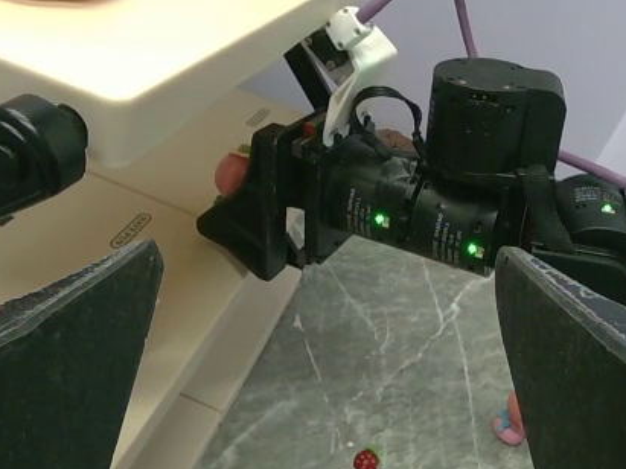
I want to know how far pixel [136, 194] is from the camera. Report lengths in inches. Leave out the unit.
18.2
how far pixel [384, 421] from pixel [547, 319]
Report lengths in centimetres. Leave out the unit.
56.5
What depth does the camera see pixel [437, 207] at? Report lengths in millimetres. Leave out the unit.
334
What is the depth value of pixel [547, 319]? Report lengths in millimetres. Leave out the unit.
108
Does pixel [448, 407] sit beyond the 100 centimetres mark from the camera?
No
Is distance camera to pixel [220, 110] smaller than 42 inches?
Yes
